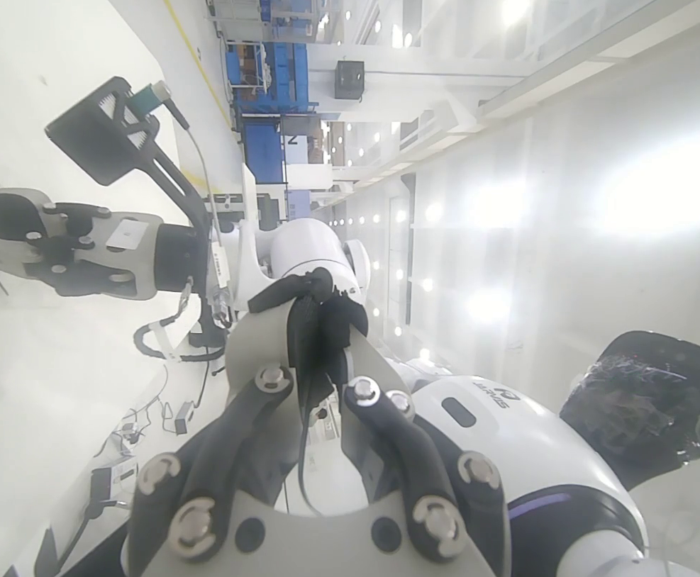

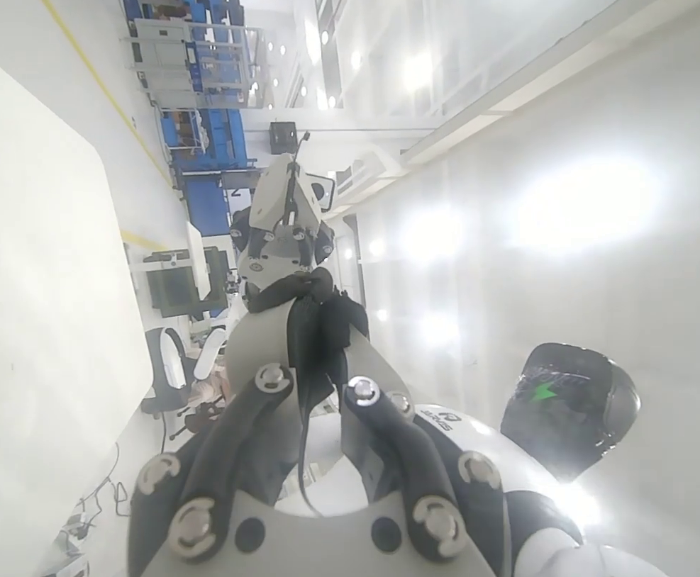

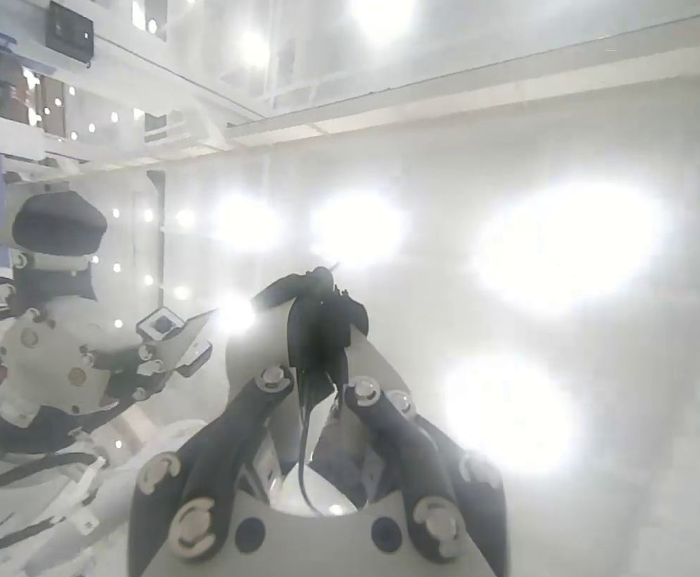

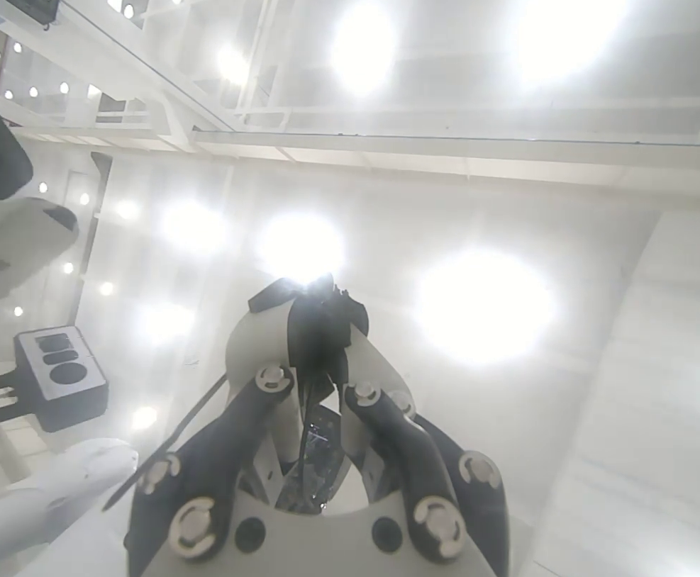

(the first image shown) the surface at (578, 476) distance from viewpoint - 37.5cm.
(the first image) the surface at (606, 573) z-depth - 31.3cm.
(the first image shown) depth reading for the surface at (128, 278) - 22.1cm.
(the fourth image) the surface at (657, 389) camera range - 189.5cm.
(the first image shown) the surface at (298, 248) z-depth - 27.8cm.
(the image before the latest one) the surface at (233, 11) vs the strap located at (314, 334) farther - The surface at (233, 11).
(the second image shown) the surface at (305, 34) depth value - 558.8cm.
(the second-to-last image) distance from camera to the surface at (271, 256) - 388.7cm.
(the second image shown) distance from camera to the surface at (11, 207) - 38.4cm.
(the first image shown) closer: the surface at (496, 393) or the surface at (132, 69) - The surface at (496, 393).
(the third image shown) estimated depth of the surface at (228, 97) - 320.1cm.
